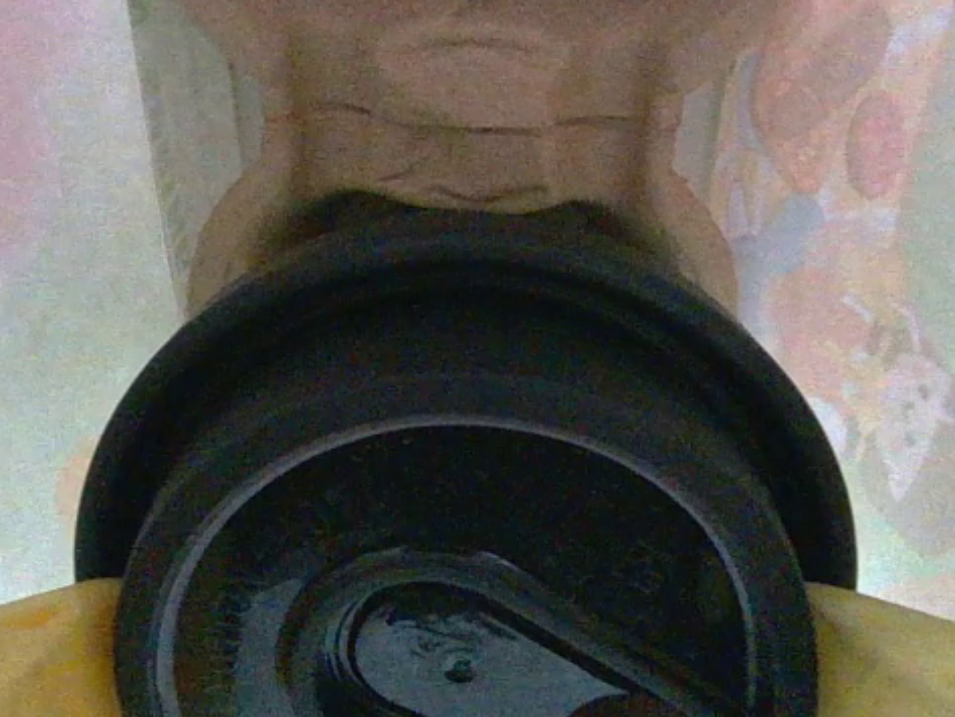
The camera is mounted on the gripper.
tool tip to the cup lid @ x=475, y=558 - 0.7 in
